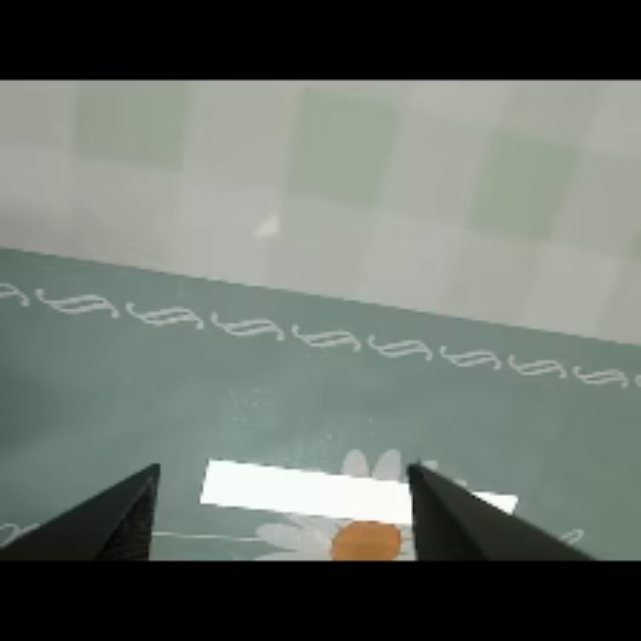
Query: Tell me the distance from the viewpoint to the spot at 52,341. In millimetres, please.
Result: Estimated at 278 mm.
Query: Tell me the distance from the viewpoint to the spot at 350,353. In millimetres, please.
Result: Estimated at 302 mm.
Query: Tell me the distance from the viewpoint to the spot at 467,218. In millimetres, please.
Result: Estimated at 283 mm.
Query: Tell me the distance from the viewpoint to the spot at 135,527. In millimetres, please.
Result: Estimated at 169 mm.
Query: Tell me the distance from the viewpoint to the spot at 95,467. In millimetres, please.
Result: Estimated at 307 mm.
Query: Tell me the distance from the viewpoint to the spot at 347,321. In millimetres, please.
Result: Estimated at 295 mm.
